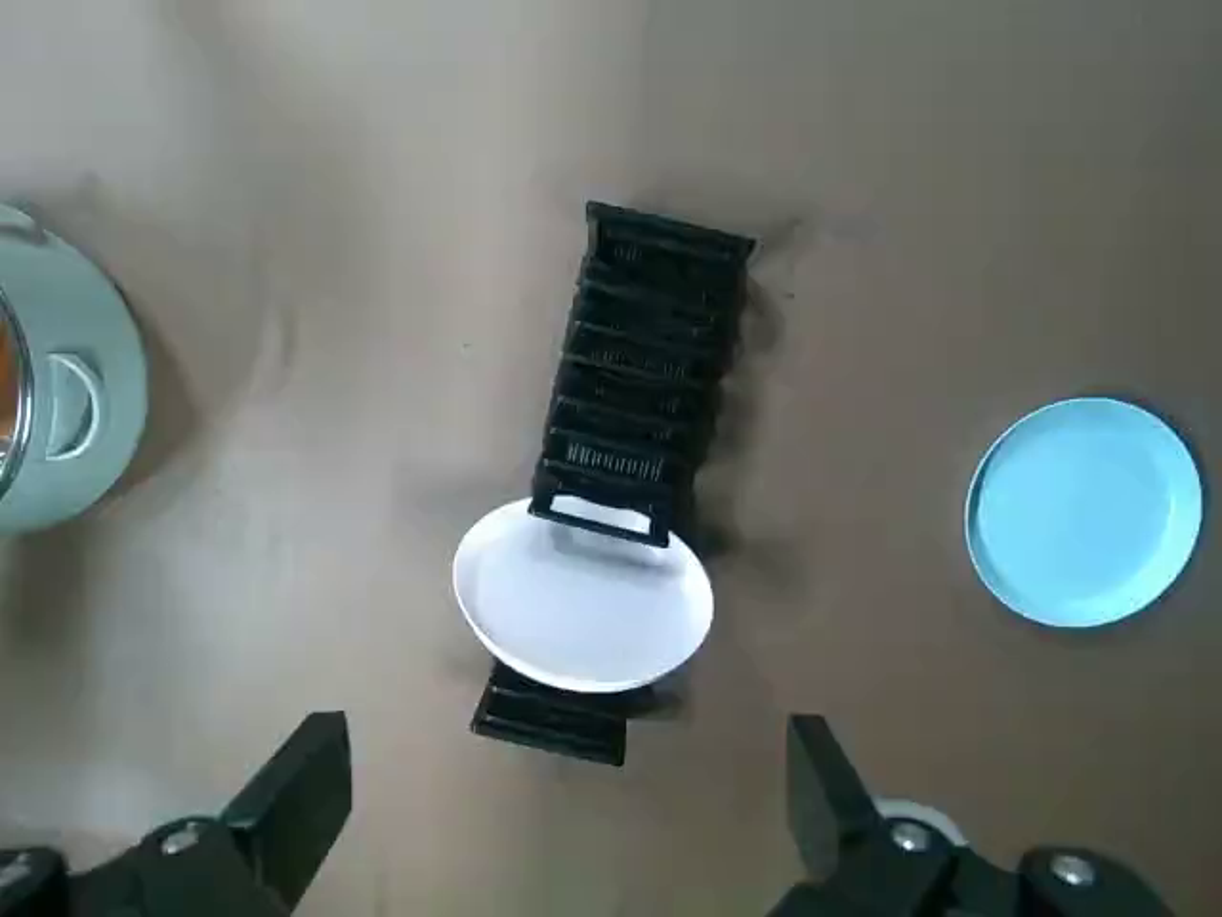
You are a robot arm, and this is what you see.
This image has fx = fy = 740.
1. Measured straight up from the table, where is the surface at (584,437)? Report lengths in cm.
3.5
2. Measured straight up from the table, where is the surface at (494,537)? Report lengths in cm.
6.6
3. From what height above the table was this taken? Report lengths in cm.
59.7
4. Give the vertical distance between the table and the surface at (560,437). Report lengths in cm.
3.1
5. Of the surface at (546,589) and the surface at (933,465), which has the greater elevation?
surface at (546,589)
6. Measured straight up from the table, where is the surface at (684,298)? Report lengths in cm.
2.8
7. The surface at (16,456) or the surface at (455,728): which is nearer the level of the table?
surface at (455,728)
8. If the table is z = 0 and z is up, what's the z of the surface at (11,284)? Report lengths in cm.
11.8
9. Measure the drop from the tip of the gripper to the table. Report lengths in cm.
44.9
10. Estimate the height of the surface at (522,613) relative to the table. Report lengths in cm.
11.2
